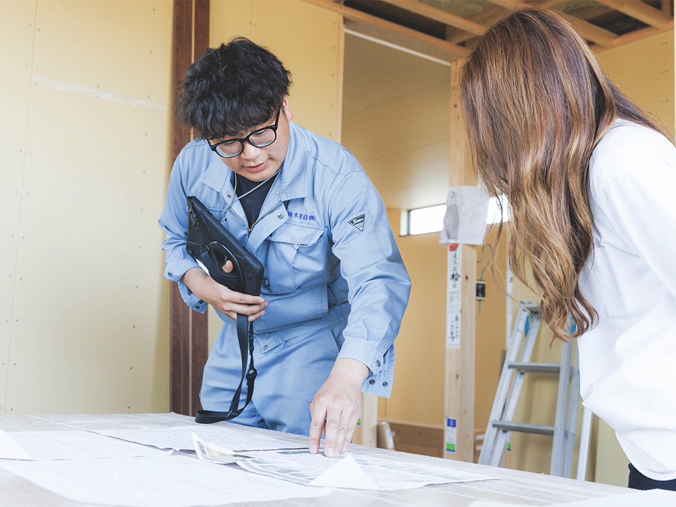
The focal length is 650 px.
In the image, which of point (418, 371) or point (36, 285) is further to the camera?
point (418, 371)

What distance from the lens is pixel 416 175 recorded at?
686 centimetres

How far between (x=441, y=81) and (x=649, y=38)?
4.57 ft

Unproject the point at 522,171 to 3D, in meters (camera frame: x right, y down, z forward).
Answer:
(0.29, -0.13, 1.02)

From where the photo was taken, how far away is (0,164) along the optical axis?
8.13ft

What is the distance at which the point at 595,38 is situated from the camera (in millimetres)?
3843

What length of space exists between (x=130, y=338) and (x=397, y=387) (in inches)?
230

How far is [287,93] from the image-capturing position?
1.56 meters

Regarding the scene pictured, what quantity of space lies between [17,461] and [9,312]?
5.85ft

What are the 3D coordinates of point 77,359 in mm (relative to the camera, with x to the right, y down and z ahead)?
(-1056, 428, 2611)

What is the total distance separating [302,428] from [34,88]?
1.86 meters

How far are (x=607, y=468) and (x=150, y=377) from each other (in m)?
2.05

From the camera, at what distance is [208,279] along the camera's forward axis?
162 cm

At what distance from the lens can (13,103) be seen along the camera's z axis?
253 cm

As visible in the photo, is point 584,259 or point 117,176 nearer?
point 584,259

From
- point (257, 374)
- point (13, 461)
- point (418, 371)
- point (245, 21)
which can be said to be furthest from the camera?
point (418, 371)

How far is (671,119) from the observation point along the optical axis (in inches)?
144

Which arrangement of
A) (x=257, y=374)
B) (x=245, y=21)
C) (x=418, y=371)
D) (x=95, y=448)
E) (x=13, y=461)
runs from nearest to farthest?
1. (x=13, y=461)
2. (x=95, y=448)
3. (x=257, y=374)
4. (x=245, y=21)
5. (x=418, y=371)

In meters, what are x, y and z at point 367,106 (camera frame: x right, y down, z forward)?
(0.23, -1.17, 5.17)

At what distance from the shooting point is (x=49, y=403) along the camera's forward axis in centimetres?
253

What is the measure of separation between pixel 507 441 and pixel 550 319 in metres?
2.51

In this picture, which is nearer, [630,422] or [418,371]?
[630,422]

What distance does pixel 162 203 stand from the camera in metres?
2.90
